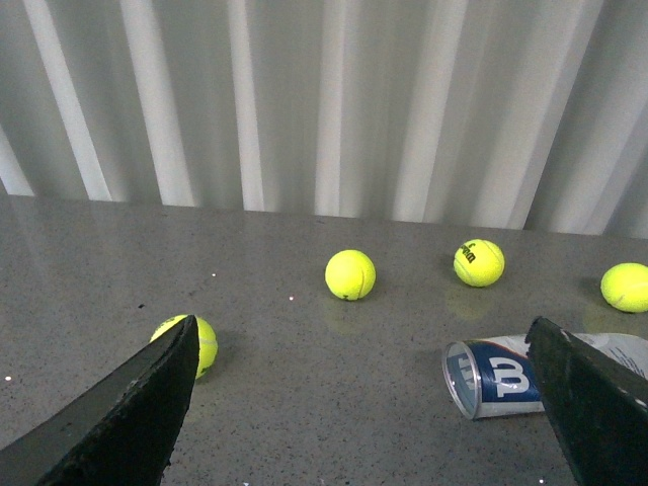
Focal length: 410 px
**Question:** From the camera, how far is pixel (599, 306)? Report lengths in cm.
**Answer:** 57.4 cm

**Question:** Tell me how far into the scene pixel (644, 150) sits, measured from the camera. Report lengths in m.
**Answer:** 0.657 m

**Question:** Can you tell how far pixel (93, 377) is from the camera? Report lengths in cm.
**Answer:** 42.1 cm

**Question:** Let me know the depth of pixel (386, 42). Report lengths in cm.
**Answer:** 61.6 cm

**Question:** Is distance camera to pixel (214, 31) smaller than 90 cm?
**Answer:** yes

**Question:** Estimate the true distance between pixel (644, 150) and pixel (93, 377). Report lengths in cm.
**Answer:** 85.6 cm

